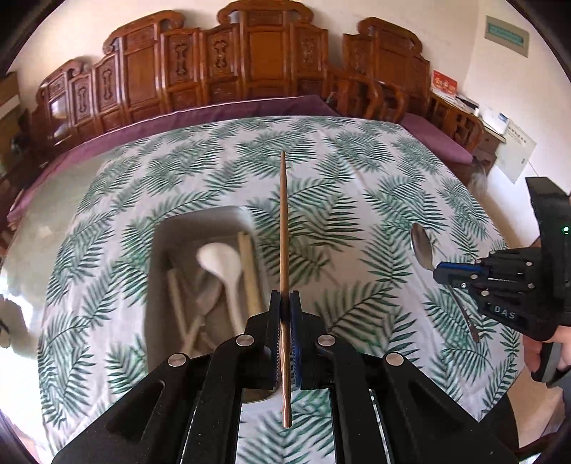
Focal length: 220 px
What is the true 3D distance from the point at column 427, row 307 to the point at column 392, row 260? 8.5 cm.
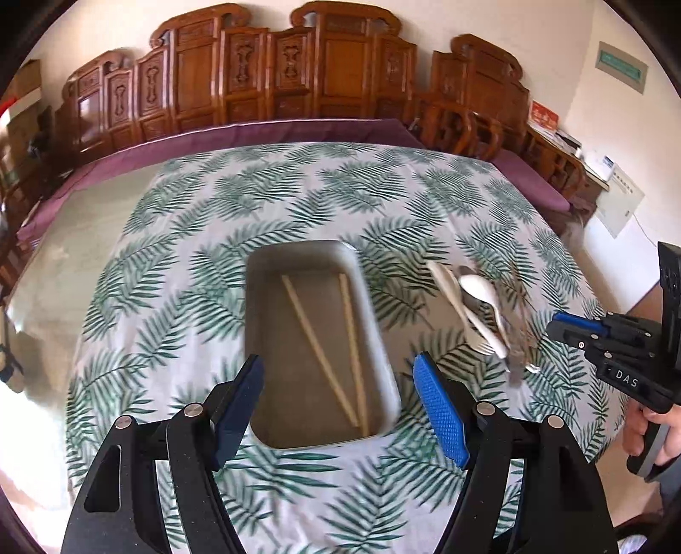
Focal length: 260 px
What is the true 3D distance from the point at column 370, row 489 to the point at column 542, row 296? 40.2 cm.
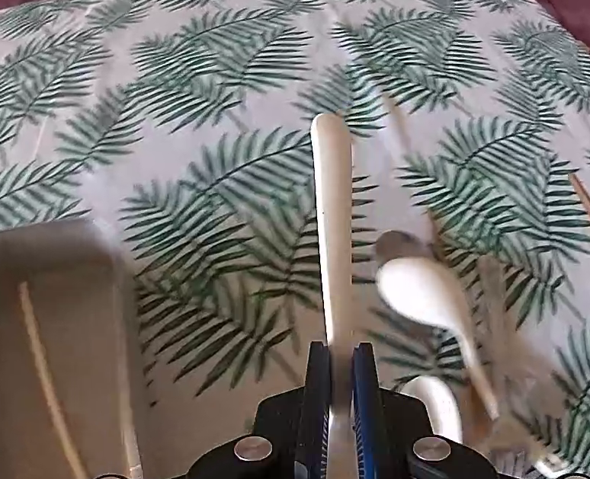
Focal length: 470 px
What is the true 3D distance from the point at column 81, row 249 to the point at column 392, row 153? 24.2 cm.
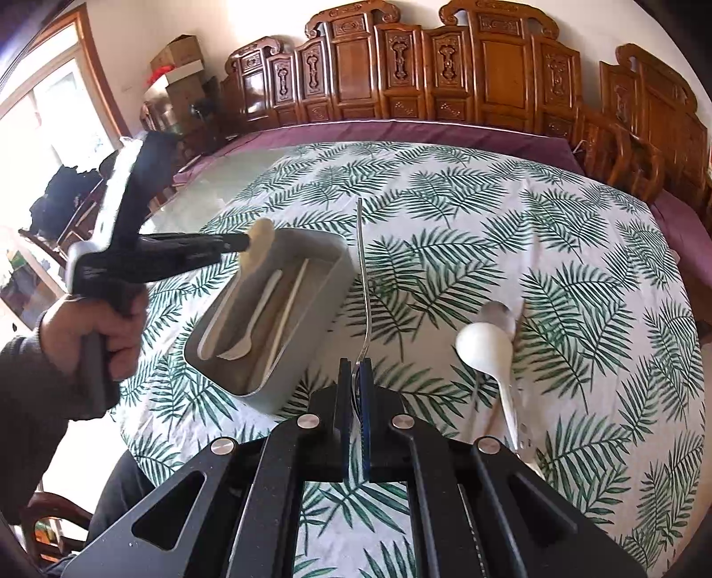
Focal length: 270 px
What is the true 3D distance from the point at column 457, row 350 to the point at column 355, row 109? 133.8 cm.
